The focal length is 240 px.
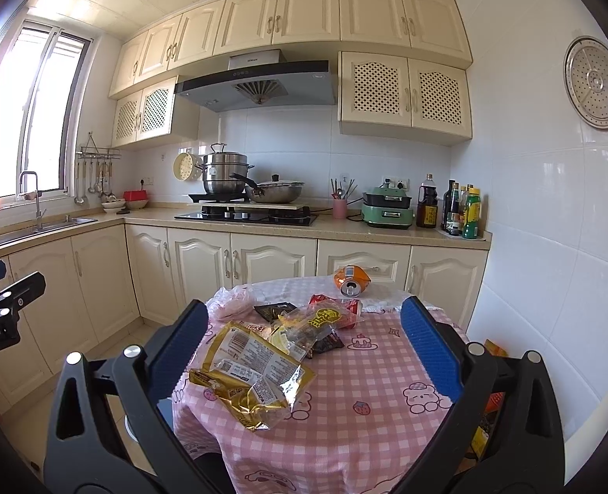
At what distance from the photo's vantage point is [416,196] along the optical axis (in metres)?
1.430

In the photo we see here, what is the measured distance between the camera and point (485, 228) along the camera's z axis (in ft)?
3.086

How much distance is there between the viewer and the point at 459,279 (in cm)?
96.2

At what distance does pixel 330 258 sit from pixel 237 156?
81.8 cm

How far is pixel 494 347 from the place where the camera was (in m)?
0.675

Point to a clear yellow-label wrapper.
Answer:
(309, 327)

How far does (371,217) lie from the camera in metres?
1.124

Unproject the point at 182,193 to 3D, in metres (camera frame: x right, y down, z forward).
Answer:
(-0.985, -0.420, 1.736)

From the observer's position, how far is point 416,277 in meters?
0.996

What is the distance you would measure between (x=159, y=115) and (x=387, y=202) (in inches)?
63.30

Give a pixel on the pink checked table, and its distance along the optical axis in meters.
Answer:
(365, 385), 0.305 meters

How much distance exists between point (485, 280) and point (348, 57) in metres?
1.374

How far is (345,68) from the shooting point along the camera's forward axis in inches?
40.72

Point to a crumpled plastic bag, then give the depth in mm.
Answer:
[233,302], 481 mm

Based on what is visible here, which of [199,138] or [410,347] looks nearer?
[410,347]

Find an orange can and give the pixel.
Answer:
(352,280)

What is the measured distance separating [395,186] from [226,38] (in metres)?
1.438

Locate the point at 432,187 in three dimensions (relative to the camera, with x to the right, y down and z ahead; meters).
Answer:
(0.697, -0.311, 1.146)

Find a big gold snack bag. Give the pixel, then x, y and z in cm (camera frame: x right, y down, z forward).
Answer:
[251,372], at (-6.2, 15.1, 25.7)

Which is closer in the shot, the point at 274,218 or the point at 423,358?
the point at 423,358

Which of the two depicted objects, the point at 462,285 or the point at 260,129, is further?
the point at 260,129

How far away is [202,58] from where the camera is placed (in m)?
1.032
